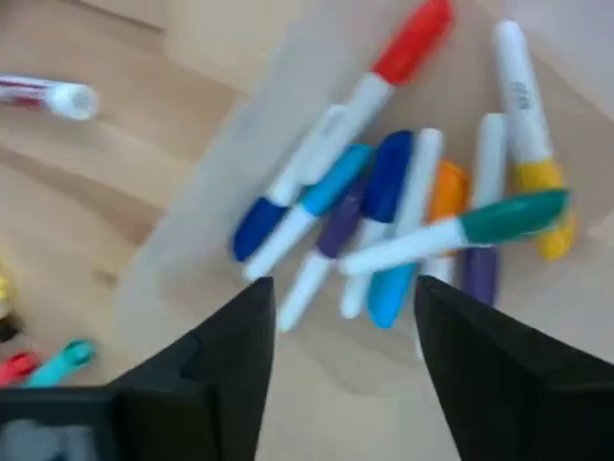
- lens-to-surface at (528, 73) distance: 14.8 centimeters
- lens-to-surface at (303, 208) distance: 18.6 centimeters
- deeper of the surface at (397, 346) and the surface at (512, 145): the surface at (397, 346)
